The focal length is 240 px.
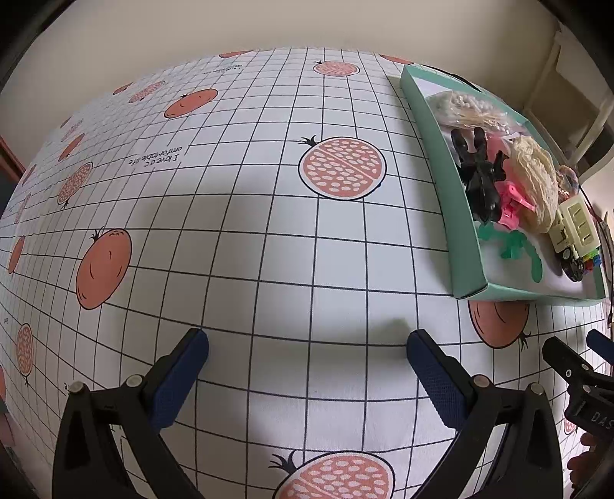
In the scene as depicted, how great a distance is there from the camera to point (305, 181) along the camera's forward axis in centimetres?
15.2

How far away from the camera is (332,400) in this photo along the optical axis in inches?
3.97

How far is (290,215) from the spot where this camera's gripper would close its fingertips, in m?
0.07

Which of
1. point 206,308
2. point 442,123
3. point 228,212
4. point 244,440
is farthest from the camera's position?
point 442,123

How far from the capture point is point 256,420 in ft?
0.32

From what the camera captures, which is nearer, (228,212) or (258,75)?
(228,212)

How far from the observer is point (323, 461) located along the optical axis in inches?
3.44

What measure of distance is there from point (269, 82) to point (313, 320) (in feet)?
0.89

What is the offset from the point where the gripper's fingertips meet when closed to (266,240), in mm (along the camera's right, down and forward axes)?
(-23, -49, 4)

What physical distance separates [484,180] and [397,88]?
20.3cm

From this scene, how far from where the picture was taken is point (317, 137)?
6.73 inches

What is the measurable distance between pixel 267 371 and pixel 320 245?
0.07 meters

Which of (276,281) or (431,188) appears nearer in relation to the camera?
(276,281)

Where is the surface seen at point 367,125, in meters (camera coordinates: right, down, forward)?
(0.054, -0.124, 0.180)

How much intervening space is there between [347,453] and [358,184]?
16.2cm

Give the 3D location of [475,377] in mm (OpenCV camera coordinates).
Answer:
(60, 40, 60)

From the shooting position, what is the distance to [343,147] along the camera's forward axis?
16.6 cm

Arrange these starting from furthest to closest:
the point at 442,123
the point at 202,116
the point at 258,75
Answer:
the point at 258,75 → the point at 202,116 → the point at 442,123

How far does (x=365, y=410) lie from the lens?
98mm

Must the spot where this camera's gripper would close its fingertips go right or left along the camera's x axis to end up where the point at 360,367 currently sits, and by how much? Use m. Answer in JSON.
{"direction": "right", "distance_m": 0.027}

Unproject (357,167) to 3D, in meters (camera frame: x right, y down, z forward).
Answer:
(0.037, -0.069, 0.157)

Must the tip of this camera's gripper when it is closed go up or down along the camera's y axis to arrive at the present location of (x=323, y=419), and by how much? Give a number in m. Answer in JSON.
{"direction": "down", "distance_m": 0.041}

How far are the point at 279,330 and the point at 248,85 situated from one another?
277 millimetres

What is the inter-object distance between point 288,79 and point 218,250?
235mm

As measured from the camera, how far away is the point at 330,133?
0.17m

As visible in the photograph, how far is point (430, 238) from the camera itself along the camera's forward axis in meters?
0.14
